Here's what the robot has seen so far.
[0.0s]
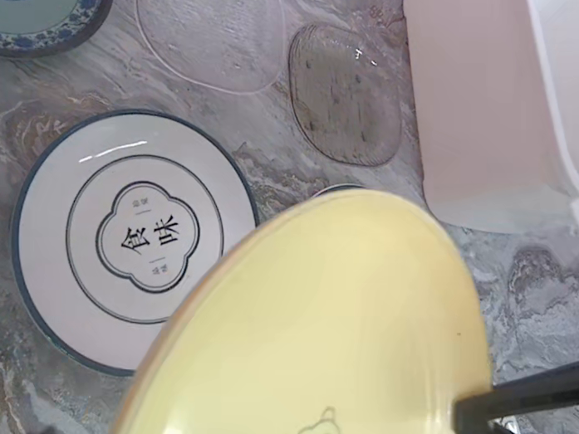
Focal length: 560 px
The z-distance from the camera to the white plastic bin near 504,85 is 19.7 inches.
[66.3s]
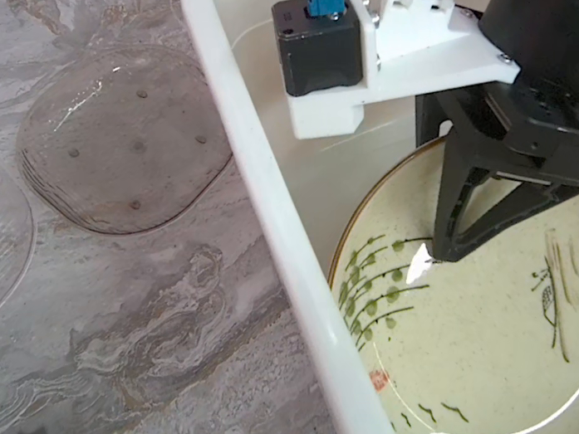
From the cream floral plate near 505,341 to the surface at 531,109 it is 5.1 inches.
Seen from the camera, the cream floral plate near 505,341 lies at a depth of 11.3 inches.
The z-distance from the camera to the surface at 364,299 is 11.4 inches.
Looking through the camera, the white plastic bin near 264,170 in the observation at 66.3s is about 8.0 inches away.
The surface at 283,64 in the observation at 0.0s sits 21.3 inches from the camera.
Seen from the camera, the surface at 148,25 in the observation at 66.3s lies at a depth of 18.5 inches.
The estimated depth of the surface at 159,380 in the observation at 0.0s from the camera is 5.8 inches.
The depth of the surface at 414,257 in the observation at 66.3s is 11.5 inches.
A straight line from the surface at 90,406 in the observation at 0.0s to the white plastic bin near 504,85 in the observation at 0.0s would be 16.4 inches long.
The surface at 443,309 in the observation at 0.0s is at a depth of 10.1 inches.
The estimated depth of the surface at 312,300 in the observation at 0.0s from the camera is 7.9 inches.
